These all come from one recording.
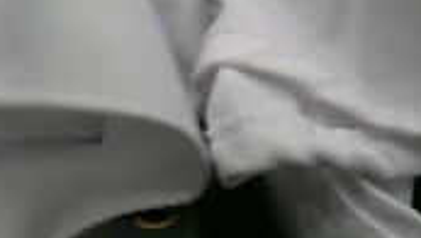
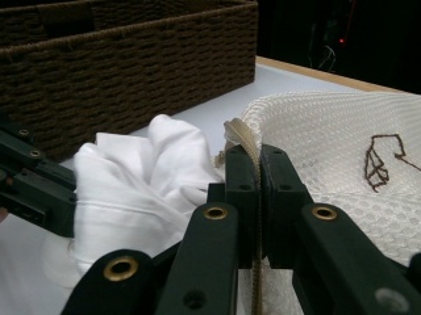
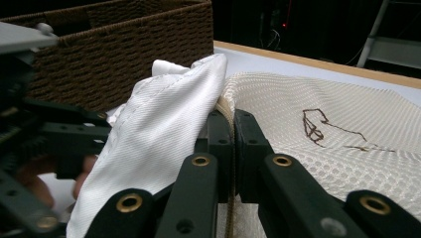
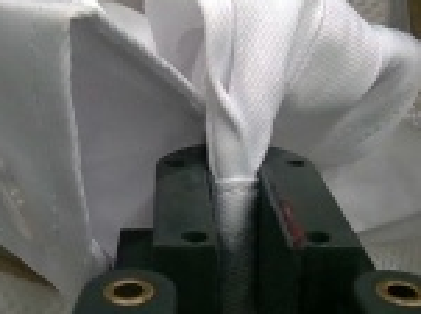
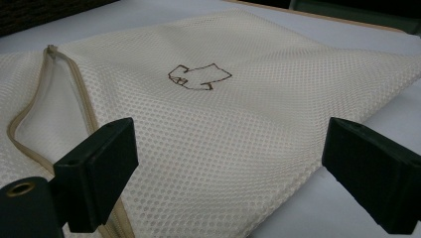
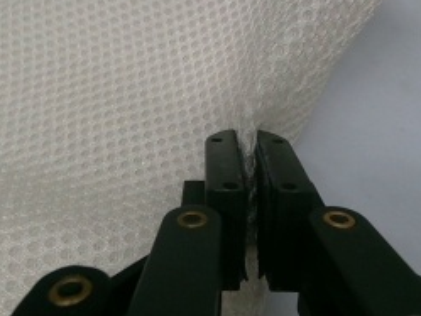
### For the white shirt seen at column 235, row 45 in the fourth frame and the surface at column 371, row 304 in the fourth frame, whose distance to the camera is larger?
white shirt seen at column 235, row 45 in the fourth frame

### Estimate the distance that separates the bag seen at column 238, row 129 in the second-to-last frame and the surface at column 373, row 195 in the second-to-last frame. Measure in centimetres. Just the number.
11.2

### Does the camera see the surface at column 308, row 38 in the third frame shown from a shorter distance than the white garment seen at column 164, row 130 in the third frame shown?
Nope

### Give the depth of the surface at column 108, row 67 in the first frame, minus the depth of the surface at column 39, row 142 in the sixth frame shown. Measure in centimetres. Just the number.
-7.7

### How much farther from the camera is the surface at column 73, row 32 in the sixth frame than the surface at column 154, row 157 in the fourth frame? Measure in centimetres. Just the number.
5.8

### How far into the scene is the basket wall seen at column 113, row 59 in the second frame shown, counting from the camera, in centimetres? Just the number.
30.7

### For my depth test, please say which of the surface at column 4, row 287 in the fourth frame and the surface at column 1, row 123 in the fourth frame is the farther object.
surface at column 4, row 287 in the fourth frame

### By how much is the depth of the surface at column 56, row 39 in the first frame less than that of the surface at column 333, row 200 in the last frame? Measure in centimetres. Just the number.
7.4

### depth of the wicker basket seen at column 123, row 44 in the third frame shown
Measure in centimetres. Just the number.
31.8

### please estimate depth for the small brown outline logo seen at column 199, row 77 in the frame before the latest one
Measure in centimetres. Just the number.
23.5

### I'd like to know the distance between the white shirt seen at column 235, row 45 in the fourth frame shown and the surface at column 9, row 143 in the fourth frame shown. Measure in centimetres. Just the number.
4.2

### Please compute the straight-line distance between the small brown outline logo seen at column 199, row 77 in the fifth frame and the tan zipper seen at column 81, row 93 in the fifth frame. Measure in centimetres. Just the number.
11.3

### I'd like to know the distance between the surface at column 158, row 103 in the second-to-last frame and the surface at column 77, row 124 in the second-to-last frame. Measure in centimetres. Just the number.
6.8

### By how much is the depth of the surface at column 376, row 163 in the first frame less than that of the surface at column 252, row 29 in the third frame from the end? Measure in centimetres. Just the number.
3.2

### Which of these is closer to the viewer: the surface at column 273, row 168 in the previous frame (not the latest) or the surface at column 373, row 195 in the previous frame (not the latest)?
surface at column 373, row 195 in the previous frame (not the latest)

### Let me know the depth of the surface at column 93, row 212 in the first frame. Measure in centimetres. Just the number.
8.1

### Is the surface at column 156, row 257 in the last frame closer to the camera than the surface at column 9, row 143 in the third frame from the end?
Yep

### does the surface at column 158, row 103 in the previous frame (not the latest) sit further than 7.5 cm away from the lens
Yep

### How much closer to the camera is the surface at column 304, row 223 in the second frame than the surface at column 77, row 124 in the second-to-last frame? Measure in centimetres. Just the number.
11.1

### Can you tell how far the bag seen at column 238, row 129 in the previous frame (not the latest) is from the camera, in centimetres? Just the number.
17.8

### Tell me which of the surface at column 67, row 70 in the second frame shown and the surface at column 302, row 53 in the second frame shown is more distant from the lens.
surface at column 302, row 53 in the second frame shown

